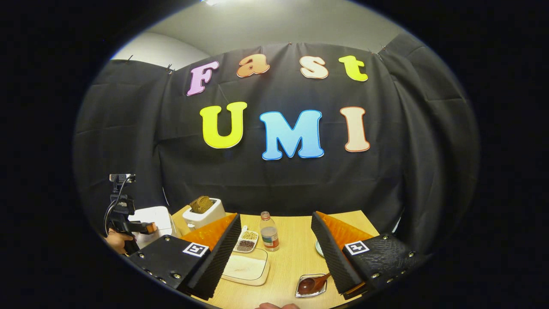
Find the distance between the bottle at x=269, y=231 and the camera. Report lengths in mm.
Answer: 409
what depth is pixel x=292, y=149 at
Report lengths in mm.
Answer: 780
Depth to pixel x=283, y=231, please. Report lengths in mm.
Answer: 578
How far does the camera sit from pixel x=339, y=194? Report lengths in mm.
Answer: 749
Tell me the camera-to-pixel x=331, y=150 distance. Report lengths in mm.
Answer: 751
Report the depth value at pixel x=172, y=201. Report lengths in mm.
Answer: 843
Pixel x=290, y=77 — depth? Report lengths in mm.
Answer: 762
